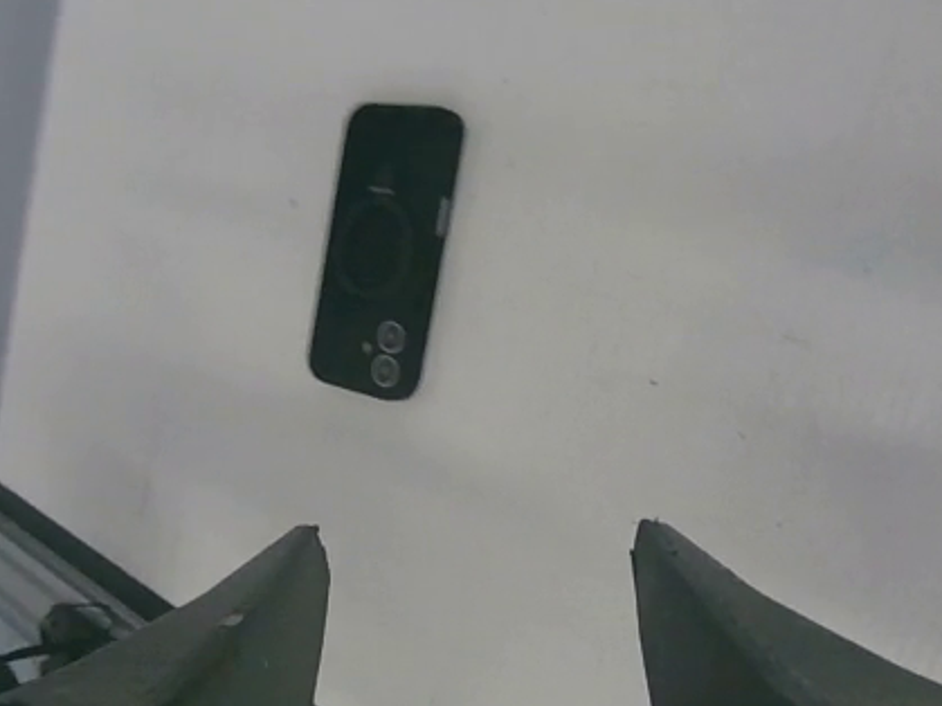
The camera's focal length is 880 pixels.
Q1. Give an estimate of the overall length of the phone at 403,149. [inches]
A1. 5.8 inches

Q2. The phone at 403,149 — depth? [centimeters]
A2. 44.6 centimeters

